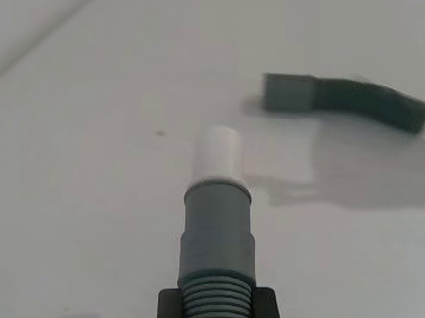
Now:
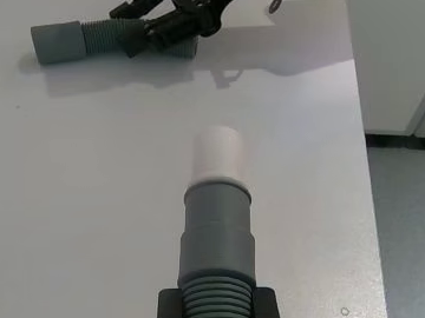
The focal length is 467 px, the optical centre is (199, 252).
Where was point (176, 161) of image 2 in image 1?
[377, 246]
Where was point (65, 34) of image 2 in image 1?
[295, 86]
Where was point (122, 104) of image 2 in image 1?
[334, 167]
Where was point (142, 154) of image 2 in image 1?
[343, 229]
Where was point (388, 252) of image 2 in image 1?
out of view
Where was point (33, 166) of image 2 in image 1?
hidden
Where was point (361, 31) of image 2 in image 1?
out of view
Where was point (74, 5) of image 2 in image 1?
[310, 48]
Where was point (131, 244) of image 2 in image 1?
out of view
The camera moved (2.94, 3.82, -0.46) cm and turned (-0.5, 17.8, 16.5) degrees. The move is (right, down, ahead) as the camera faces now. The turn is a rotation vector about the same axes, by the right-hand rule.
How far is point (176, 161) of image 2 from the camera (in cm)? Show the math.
Match in image 1: (377, 246)
Lens distortion: small
Without the rotation = (377, 246) rotated by (0.5, -17.8, -16.5) degrees = (217, 215)
Parallax in y = 215 − 161 = 54 px
Pixels from centre = 215 − 252 = -37 px
Depth = (focal length × move down − pixels from centre × move ahead) / parallax = (467 × 3.82 − (-37) × (-0.46)) / 54 = (1783.94 − 17.02) / 54 = 1766.92 / 54 = 32.7 cm
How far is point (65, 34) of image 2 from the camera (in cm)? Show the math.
Match in image 1: (295, 86)
Lens distortion: small
Without the rotation = (295, 86) rotated by (0.5, -17.8, -16.5) degrees = (99, 82)
Parallax in y = 82 − 34 = 48 px
Pixels from centre = 82 − 252 = -170 px
Depth = (focal length × move down − pixels from centre × move ahead) / parallax = (467 × 3.82 − (-170) × (-0.46)) / 48 = (1783.94 − 78.2) / 48 = 1705.74 / 48 = 35.5 cm
